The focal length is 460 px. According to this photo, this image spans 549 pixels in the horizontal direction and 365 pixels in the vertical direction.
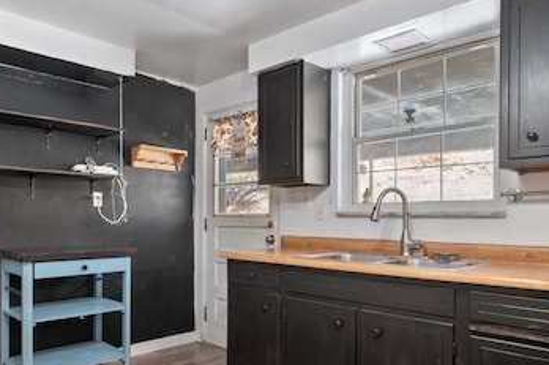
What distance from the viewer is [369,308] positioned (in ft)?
7.55

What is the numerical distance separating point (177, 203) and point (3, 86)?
1.67m

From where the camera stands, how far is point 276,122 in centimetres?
323

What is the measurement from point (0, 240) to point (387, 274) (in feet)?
7.96

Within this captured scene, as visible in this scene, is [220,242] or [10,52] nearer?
[10,52]

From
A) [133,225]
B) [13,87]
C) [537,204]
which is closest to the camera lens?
[537,204]

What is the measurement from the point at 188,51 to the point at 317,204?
4.96ft

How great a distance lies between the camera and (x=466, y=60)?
9.51 feet

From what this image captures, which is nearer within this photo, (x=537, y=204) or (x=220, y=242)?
(x=537, y=204)

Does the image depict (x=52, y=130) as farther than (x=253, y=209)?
No

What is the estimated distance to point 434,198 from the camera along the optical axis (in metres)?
2.92

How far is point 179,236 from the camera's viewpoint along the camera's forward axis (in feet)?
13.2

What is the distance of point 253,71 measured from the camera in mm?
3410

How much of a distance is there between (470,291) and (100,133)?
2660 mm

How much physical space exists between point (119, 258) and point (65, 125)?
3.26 ft

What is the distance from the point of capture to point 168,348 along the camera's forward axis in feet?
12.5

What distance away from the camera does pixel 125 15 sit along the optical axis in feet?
9.43

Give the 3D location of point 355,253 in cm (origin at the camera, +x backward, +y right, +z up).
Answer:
(-306, 51, -48)

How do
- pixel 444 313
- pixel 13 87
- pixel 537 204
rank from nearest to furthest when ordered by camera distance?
pixel 444 313 < pixel 537 204 < pixel 13 87

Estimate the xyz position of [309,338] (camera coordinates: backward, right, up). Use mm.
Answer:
(-2515, 186, -873)

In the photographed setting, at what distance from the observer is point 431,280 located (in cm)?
212

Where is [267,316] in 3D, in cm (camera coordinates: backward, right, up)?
(-273, -5, -82)

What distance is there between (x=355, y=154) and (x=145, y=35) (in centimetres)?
168
